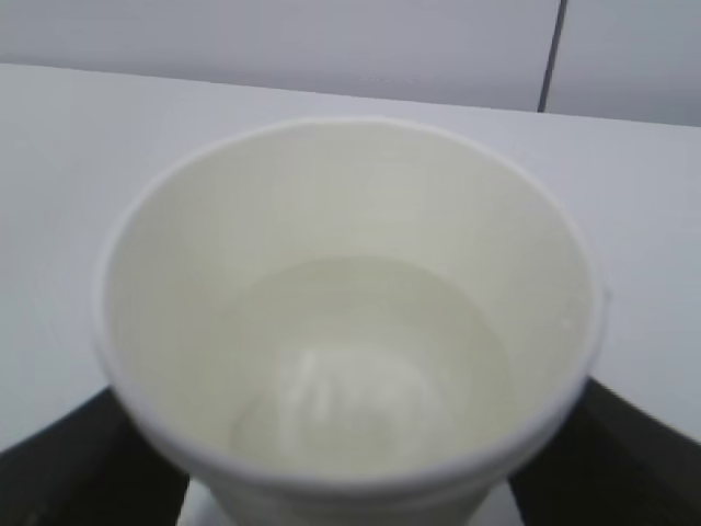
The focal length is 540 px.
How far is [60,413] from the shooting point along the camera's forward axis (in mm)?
167

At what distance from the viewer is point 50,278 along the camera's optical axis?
21.2cm

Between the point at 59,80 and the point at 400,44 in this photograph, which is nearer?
the point at 400,44

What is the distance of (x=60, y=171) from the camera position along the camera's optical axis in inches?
10.54

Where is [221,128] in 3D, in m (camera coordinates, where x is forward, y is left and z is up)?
(0.296, 0.072, 0.063)

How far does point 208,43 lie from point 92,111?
80mm

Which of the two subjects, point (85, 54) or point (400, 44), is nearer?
point (400, 44)

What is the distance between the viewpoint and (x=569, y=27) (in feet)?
0.929

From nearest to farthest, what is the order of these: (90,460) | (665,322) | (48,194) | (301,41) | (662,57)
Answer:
(90,460) → (665,322) → (48,194) → (662,57) → (301,41)

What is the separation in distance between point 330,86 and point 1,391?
0.237m

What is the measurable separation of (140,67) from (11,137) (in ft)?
0.314

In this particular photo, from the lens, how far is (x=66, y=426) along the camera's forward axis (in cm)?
7.8

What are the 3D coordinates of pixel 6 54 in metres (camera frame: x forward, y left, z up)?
(0.370, 0.237, 0.129)

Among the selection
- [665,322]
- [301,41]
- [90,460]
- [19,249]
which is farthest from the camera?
[301,41]

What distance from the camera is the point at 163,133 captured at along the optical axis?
293 mm

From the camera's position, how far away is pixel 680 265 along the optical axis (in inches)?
8.22

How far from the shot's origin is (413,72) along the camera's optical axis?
31.6 cm

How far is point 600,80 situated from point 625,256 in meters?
0.129

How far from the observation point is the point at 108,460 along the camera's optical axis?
0.072 meters

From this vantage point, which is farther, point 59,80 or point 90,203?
point 59,80

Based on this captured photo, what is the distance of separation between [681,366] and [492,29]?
19.6 centimetres

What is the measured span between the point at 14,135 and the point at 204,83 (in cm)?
10.9

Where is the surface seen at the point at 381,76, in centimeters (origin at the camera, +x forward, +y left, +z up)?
(32.2, -1.7, 10.0)
